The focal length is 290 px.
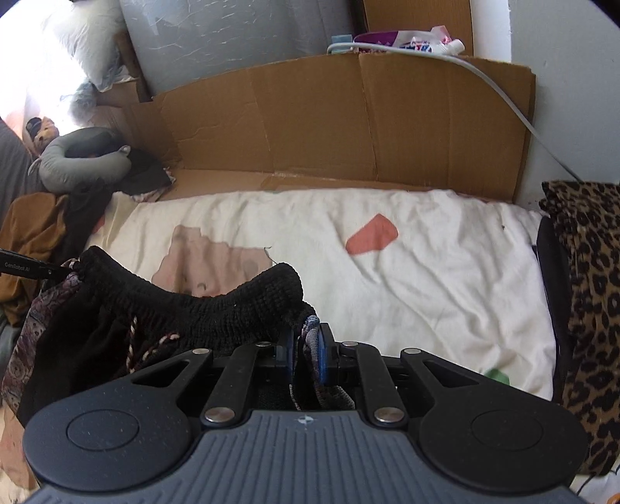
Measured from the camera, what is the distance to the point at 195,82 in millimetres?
471

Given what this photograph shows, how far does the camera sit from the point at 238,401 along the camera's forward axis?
6.1 centimetres

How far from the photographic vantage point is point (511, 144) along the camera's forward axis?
0.287 m

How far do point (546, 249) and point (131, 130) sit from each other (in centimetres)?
90.3

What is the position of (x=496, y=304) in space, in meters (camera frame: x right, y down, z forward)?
(0.196, 0.043, 0.251)

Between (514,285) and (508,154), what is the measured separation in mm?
184

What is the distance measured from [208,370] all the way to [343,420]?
46 millimetres

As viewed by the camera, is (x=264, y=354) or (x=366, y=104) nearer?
(x=264, y=354)

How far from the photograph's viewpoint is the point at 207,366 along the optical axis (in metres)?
0.081

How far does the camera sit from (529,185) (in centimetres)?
31.8

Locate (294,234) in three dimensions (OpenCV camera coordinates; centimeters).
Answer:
(-1.7, -3.8, 38.6)

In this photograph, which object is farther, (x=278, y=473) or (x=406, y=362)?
(x=406, y=362)

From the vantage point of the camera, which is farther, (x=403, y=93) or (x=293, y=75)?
(x=293, y=75)

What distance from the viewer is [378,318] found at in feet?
0.911

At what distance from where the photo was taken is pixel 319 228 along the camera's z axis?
38.3 centimetres

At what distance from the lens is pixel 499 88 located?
0.779 ft

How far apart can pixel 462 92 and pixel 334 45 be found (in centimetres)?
17.9
